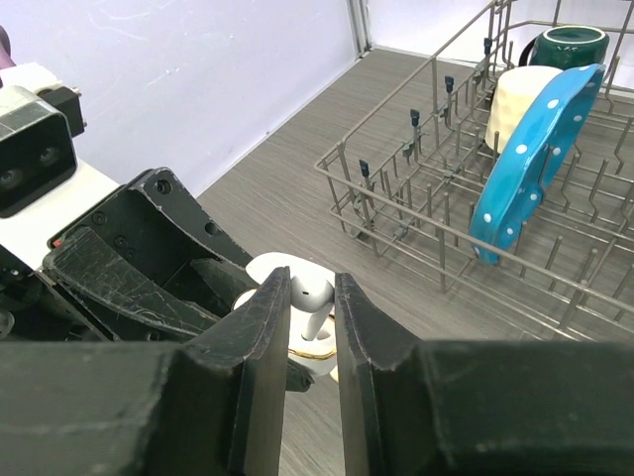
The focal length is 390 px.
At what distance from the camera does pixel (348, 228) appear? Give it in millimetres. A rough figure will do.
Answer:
548 millimetres
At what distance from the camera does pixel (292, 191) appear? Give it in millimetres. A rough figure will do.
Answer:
621 millimetres
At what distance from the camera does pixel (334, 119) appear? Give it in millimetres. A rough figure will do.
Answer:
710 millimetres
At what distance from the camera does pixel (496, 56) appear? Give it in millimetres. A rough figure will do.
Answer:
591 millimetres
